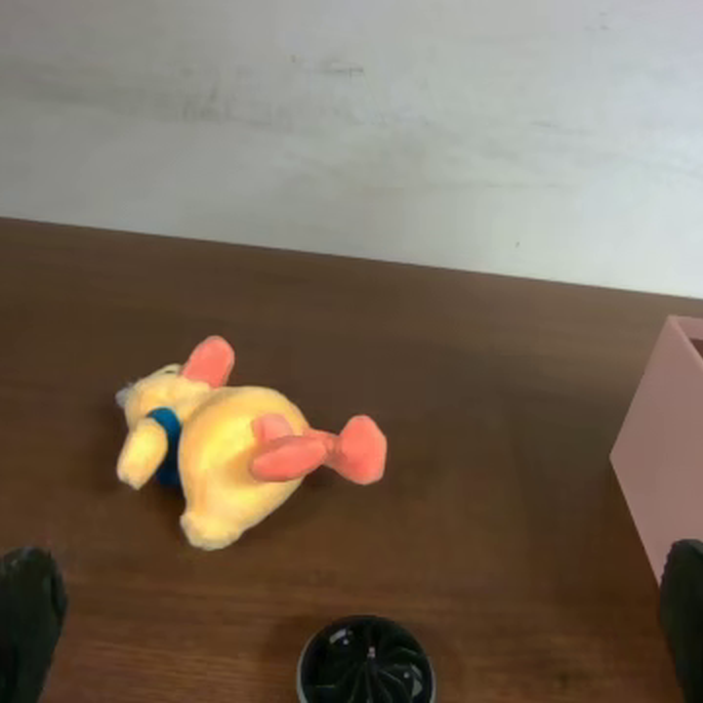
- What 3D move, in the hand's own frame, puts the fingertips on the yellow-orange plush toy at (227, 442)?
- 61 millimeters to the left, 95 millimeters down and 176 millimeters forward.
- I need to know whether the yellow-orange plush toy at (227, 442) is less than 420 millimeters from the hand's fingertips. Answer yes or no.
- Yes.
